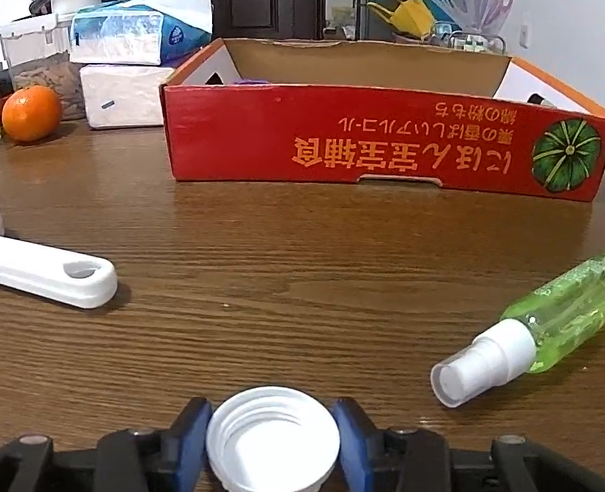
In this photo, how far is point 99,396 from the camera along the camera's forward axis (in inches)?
7.22

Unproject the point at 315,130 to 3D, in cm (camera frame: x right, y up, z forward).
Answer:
(0.9, 7.8, 33.0)

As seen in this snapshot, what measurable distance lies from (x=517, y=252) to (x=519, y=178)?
8.7 centimetres

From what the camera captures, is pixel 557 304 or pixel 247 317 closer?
pixel 557 304

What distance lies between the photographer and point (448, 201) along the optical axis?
33.4cm

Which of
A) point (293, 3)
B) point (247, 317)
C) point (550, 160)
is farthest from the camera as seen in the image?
point (293, 3)

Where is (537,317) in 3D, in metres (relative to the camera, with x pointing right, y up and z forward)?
(0.098, -0.028, 0.188)

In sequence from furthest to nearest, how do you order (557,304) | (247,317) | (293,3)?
(293,3), (247,317), (557,304)

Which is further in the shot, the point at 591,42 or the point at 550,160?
the point at 591,42

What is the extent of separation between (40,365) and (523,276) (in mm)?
254

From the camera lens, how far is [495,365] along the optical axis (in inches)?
6.78

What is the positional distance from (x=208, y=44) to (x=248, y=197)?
227 millimetres

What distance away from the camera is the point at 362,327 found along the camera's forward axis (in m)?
0.225

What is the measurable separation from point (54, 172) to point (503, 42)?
201.8 centimetres

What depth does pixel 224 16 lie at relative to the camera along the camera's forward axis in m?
4.429

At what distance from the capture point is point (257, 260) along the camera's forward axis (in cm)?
26.8

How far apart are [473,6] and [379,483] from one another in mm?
2711

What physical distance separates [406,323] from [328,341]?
3.9cm

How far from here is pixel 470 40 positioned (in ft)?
5.997

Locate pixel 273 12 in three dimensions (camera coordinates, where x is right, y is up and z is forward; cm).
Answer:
(-25.4, 225.9, 441.0)

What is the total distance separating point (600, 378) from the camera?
194mm

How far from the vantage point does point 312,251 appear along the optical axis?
0.912 ft

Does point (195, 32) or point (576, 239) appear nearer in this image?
point (576, 239)
